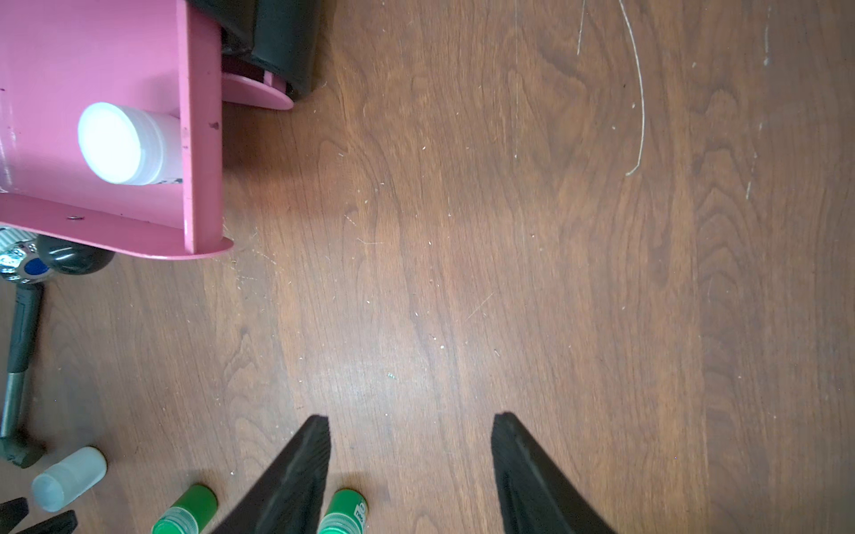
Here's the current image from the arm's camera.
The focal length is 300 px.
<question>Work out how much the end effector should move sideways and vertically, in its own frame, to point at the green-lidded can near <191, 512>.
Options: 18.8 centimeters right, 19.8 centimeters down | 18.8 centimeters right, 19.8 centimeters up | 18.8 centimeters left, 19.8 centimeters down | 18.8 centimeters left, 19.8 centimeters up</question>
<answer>18.8 centimeters left, 19.8 centimeters down</answer>
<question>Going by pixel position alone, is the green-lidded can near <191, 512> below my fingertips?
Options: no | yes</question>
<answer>yes</answer>
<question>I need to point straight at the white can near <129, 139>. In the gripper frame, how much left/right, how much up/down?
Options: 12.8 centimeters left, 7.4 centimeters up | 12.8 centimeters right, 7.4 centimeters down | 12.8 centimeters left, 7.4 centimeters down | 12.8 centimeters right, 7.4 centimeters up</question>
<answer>12.8 centimeters left, 7.4 centimeters up</answer>
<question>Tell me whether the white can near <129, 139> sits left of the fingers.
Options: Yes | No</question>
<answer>Yes</answer>
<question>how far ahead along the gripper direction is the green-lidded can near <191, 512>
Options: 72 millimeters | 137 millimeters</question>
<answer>72 millimeters</answer>
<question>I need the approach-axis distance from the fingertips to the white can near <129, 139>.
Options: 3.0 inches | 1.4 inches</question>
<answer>3.0 inches</answer>
